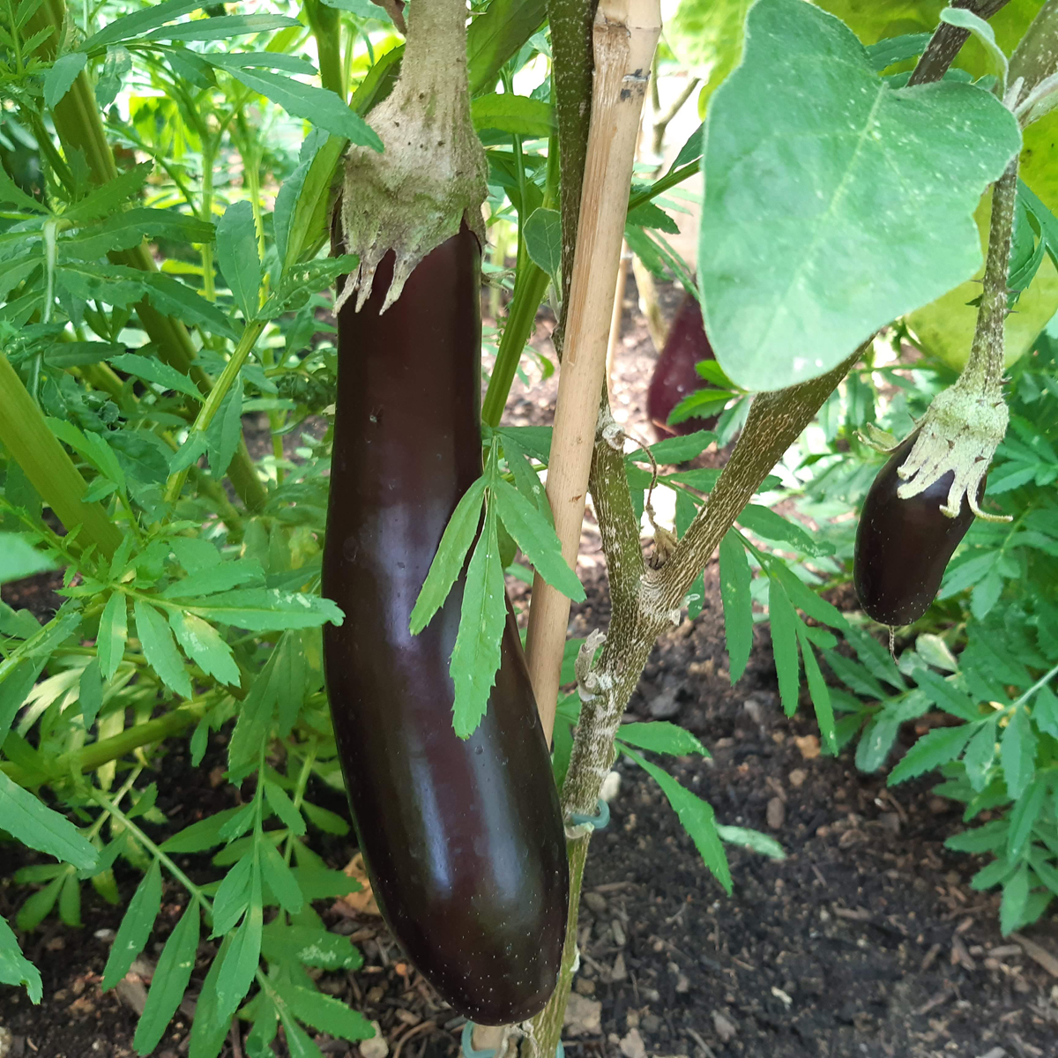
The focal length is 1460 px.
Could you tell me the width of the large purple eggplant at 398,684?
A. 13 cm
B. 6 cm
C. 8 cm
Answer: B. 6 cm
Can you estimate how long the broad green leaf at 478,631 is?
A. 6 cm
B. 11 cm
C. 20 cm
Answer: A. 6 cm
Before I do anything, I need to know how wide the broad green leaf at 478,631 is. [centimeters] Roughly is fine.
Answer: 1 cm
